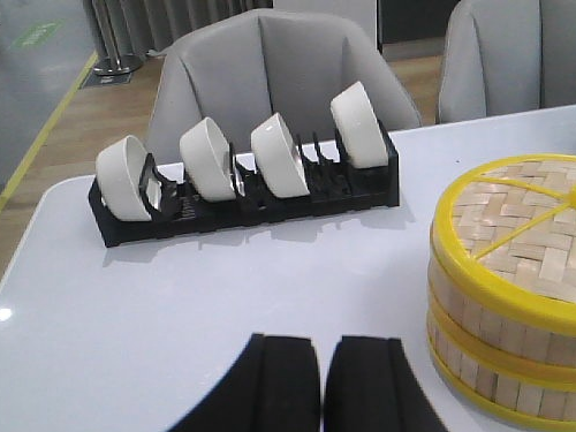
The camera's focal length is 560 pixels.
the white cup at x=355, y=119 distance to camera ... 0.715 m
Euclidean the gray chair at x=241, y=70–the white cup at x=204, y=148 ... 0.367 m
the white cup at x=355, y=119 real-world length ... 0.104 m
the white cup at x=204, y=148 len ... 0.106 m
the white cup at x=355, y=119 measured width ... 0.049 m
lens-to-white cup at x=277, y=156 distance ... 0.714 m
